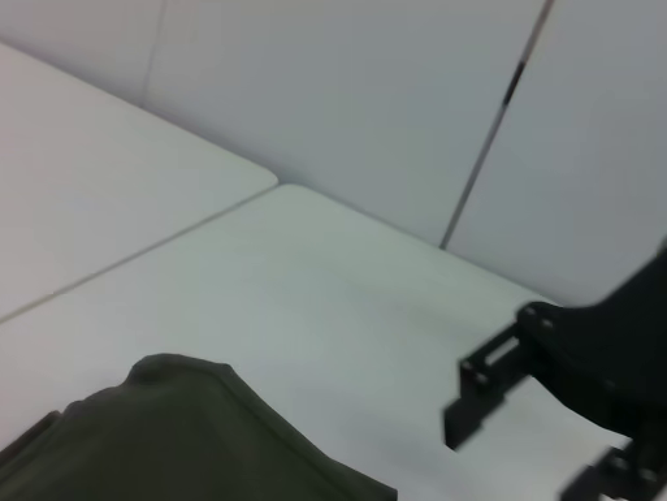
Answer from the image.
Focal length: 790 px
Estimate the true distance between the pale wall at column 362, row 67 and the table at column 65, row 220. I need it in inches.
It's about 13.9 in.

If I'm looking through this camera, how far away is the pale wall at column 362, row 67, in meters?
It's 0.825 m away.

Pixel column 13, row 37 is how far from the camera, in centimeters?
Approximately 95.6 cm.

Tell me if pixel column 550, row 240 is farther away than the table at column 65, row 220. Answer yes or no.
Yes.

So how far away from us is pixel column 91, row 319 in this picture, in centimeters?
Its depth is about 51.9 cm.

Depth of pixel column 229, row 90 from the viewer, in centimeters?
Around 88.7 cm.

